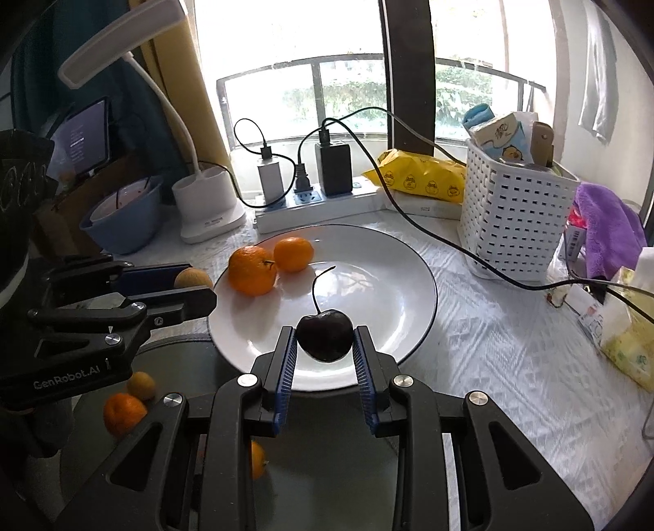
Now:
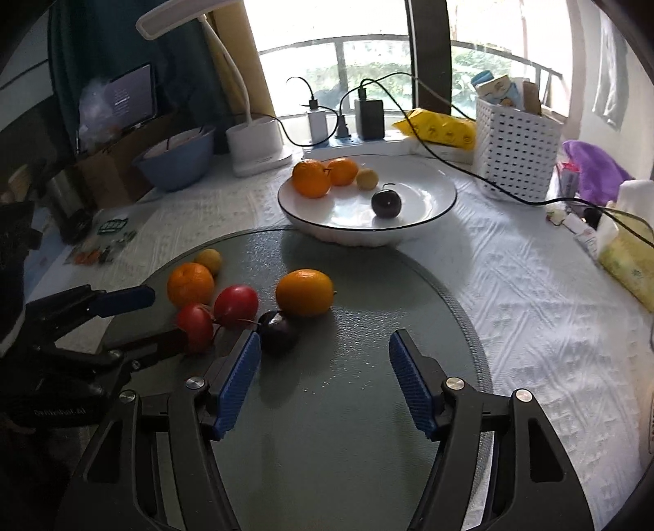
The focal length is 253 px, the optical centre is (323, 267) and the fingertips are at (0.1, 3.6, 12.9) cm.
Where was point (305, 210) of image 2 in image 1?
[246, 315]
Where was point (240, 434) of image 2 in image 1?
out of view
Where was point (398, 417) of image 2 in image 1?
out of view
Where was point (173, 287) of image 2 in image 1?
[109, 422]
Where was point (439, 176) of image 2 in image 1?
[417, 261]
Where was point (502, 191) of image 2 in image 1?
[496, 273]
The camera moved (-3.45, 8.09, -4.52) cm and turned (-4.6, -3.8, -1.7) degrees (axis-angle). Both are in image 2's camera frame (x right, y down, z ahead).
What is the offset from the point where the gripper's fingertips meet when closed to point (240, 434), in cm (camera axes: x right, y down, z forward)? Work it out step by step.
Same point in image 1: out of view, so can't triangulate
Depth by eye: about 11.3 cm
Right of the camera: about -4.6 cm
Down from the camera: about 9.4 cm
From the fingertips = (right, down, depth) - fingertips = (-4.6, 9.4, 11.3) - (0.1, 3.6, 12.9) = (-4.7, 5.8, -1.6) cm
Between the fingers? no
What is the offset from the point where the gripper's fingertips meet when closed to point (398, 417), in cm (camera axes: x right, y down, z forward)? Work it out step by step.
Same point in image 1: out of view, so can't triangulate
Depth by eye: about 11.2 cm
Right of the camera: about 4.0 cm
Down from the camera: about 7.9 cm
From the fingertips = (right, down, depth) - fingertips = (4.0, 7.9, 11.2) - (0.1, 3.6, 12.9) = (3.9, 4.3, -1.7) cm
Between the fingers? no
